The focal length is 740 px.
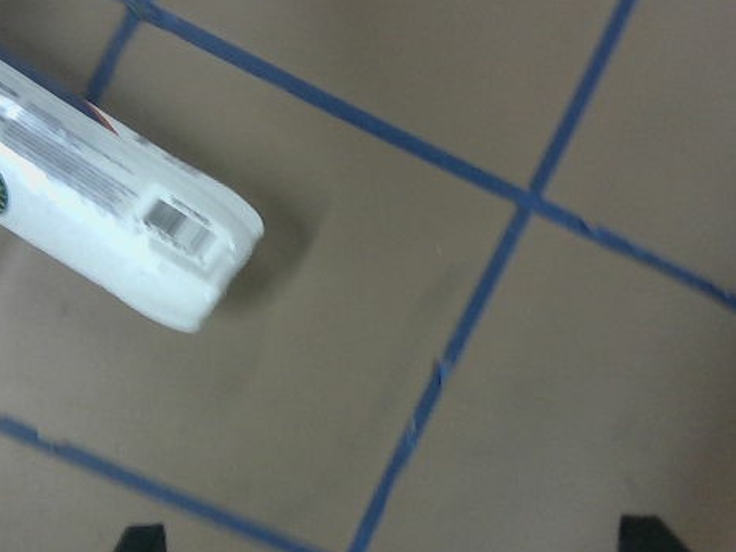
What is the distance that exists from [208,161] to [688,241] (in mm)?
279

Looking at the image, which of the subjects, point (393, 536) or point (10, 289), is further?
point (393, 536)

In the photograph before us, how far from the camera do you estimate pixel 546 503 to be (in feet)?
1.423

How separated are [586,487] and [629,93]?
229 millimetres

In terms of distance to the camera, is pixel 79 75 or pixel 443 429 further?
pixel 443 429

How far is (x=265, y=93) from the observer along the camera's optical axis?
15.88 inches

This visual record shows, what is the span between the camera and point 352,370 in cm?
41.7

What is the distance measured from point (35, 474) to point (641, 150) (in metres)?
0.385

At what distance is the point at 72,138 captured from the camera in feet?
1.072

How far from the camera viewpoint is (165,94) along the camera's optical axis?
1.303 feet

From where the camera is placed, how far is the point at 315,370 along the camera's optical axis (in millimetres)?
414

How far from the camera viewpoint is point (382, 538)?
42.4 centimetres

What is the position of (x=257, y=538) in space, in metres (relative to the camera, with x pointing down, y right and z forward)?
(0.148, -0.062, 0.416)

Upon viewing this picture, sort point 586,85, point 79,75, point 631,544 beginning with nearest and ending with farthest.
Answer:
point 631,544 < point 79,75 < point 586,85

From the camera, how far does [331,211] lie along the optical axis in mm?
411

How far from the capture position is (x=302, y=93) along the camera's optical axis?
40.6cm

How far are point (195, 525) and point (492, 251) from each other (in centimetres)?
22.7

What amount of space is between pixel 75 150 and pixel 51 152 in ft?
0.033

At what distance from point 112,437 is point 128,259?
123 millimetres

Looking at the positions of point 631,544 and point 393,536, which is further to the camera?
point 393,536

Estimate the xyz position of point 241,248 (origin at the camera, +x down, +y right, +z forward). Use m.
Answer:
(-0.013, -0.060, 0.347)

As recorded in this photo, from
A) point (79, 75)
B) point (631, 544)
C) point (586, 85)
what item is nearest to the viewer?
point (631, 544)

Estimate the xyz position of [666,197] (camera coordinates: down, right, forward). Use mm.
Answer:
(-46, 172, 432)
